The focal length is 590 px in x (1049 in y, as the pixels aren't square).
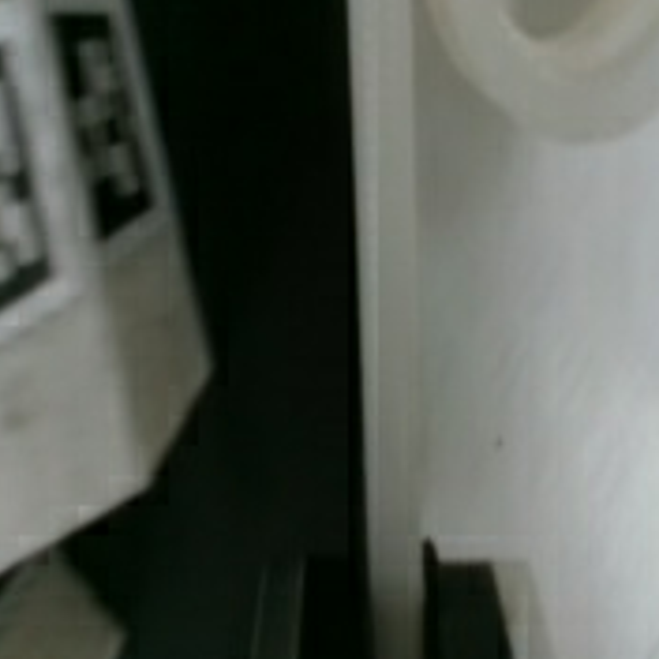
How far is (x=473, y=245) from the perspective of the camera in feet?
0.308

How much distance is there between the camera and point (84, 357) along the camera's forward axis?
91mm

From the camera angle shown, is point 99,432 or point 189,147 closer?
point 99,432

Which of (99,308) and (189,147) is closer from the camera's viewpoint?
(99,308)

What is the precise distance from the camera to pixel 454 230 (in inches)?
3.70

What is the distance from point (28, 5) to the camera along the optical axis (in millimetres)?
86

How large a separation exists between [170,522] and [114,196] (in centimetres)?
4.4

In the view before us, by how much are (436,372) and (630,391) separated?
0.102 feet

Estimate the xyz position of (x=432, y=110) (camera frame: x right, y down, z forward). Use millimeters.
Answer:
(16, -20, 92)

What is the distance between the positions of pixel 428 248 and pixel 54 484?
2.43 inches

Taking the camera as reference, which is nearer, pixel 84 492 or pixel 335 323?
pixel 84 492

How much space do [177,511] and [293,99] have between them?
53 millimetres

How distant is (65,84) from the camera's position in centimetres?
9.1

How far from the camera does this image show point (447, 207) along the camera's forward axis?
0.307ft

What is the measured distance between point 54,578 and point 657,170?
0.122 metres

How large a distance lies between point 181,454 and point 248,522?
0.052 feet

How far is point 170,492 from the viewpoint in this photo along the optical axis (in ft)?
0.407

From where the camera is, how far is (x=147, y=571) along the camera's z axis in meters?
0.127

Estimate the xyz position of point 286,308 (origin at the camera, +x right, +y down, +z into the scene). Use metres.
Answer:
(-0.008, -0.002, 0.116)

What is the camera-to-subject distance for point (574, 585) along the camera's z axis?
100 mm

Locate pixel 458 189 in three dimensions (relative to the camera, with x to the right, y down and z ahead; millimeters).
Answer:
(21, -13, 93)
